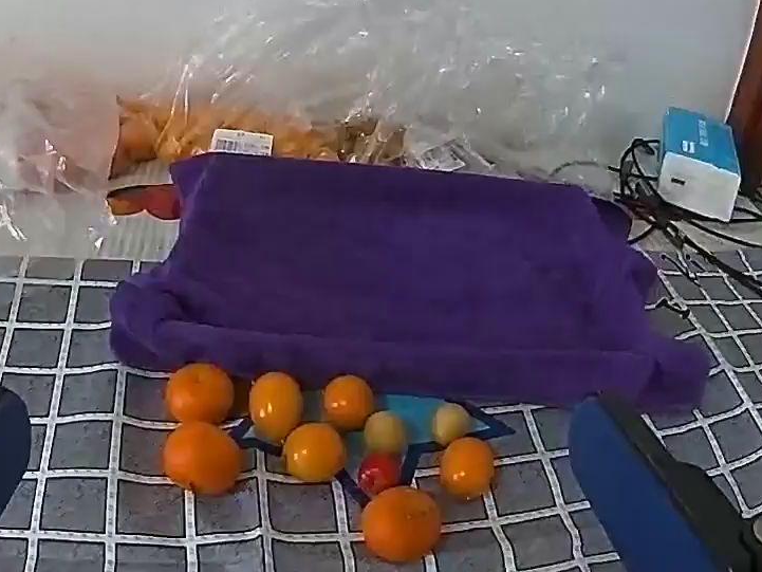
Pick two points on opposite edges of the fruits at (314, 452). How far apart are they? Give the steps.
Real span ≈ 3.4 cm
Endpoints: (282, 450), (345, 455)
Span in pixels = sqrt((345 - 282)^2 + (455 - 450)^2) = 63 px
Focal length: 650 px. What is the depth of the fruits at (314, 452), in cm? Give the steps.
Distance = focal length * real span / span in pixels = 650 * 3.4 / 63 = 35.1 cm
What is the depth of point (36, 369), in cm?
39.0
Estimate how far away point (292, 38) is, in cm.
59.8
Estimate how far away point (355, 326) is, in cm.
43.9
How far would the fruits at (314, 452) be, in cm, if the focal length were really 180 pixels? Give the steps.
Distance = focal length * real span / span in pixels = 180 * 3.4 / 63 = 9.7 cm
